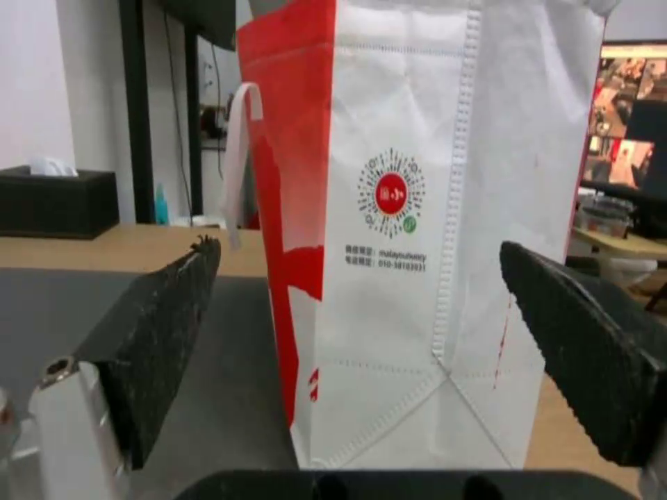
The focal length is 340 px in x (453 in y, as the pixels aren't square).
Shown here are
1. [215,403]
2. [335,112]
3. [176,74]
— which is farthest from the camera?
[176,74]

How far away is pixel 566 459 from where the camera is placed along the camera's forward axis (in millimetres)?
349

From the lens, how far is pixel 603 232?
1.079m

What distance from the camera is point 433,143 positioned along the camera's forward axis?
24.5 centimetres

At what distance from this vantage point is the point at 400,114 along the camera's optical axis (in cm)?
24.2

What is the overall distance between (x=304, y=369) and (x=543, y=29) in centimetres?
25.3

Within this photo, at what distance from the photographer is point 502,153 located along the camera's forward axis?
9.61 inches

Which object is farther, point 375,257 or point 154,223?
point 154,223

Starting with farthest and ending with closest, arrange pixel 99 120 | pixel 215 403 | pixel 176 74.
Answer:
1. pixel 176 74
2. pixel 99 120
3. pixel 215 403

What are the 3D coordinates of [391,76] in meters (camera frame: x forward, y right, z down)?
(0.239, 0.041, -0.091)

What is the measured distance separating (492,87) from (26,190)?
2.766ft

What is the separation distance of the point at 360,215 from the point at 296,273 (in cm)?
6.2

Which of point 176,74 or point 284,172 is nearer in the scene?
point 284,172

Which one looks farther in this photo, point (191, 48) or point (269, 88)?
point (191, 48)

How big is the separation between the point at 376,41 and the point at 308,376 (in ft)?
0.631

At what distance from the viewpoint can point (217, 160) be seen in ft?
6.064

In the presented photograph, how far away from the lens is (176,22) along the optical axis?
119.6 cm

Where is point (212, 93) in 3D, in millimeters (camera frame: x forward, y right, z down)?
(2149, -773, -738)

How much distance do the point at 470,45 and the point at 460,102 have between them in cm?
3.0

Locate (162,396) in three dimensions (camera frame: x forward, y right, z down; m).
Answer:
(0.082, -0.042, 0.028)

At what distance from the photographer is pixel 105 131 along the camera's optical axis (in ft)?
2.970

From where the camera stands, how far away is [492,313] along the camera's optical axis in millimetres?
258

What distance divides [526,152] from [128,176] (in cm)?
110.2
